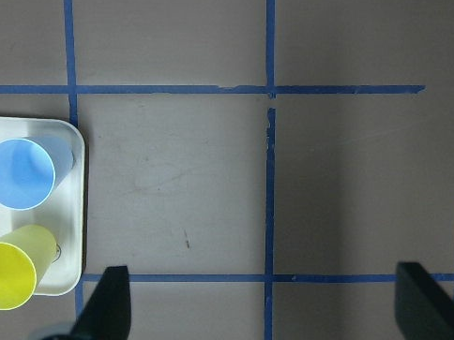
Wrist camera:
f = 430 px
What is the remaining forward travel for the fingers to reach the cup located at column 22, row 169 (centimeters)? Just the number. 33.8
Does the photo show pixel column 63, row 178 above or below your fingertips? above
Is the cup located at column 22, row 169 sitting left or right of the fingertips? left
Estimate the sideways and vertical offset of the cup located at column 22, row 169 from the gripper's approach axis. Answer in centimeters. left by 25.1, down by 4.2
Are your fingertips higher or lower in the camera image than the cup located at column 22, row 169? lower
